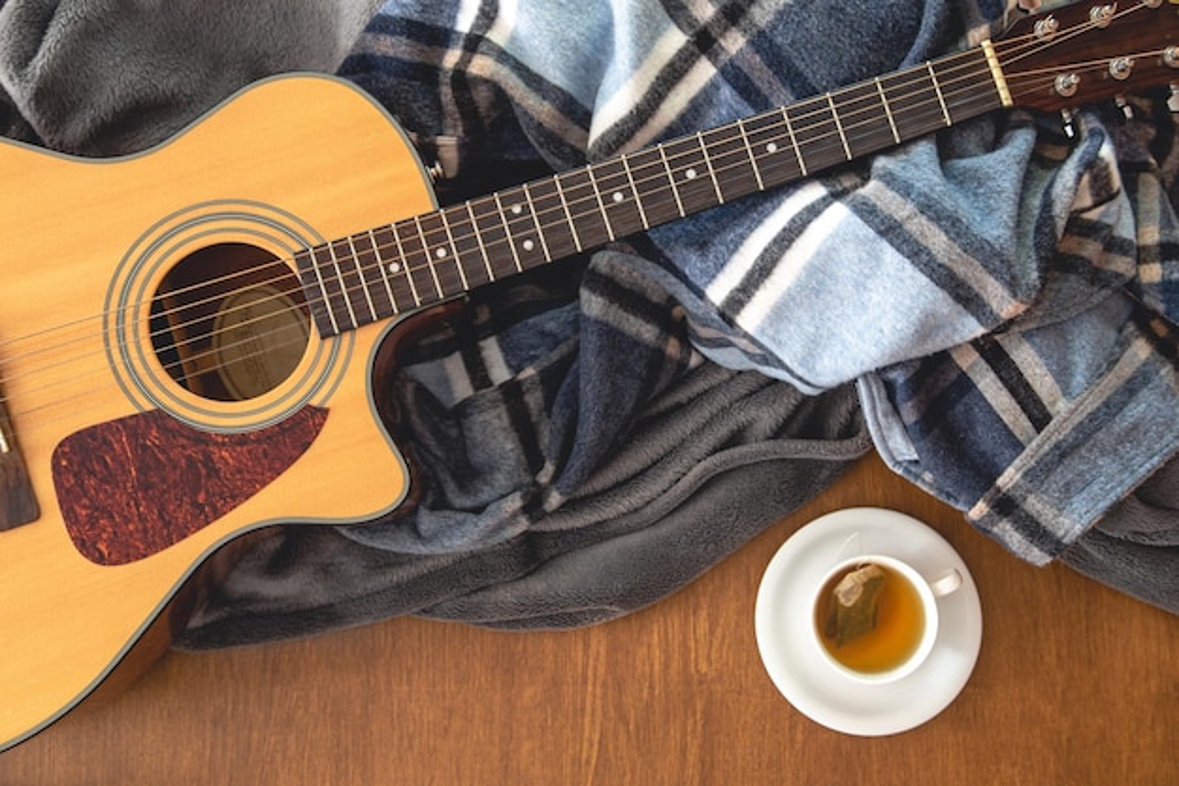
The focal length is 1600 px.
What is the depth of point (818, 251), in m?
0.991
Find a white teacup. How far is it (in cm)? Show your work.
Position in the image: (891, 621)
Opposite edges: (827, 662), (955, 570)
Size in the image = √((955 − 827)² + (662 − 570)²) = 158 px
Real size ≈ 10.0 cm
Distance = focal length × real size / size in the image = 1600 × 10.0 / 158 = 101.3 cm
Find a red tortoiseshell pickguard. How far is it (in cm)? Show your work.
Position in the image: (164, 479)
Opposite edges: (61, 507), (323, 426)
Size in the image = √((323 − 61)² + (507 − 426)²) = 274 px
Real size ≈ 16.8 cm
Distance = focal length × real size / size in the image = 1600 × 16.8 / 274 = 98.1 cm
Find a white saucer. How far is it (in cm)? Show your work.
Position in the image: (797, 622)
Opposite edges: (801, 528), (927, 719)
Size in the image = √((927 − 801)² + (719 − 528)²) = 229 px
Real size ≈ 15.0 cm
Distance = focal length × real size / size in the image = 1600 × 15.0 / 229 = 104.8 cm
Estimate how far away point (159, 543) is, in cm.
98.2
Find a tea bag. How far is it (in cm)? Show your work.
Position in the image: (854, 605)
Opposite edges: (835, 643), (872, 566)
Size in the image = √((872 − 835)² + (643 − 566)²) = 85 px
Real size ≈ 5.4 cm
Distance = focal length × real size / size in the image = 1600 × 5.4 / 85 = 101.6 cm
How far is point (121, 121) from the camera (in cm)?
107.1
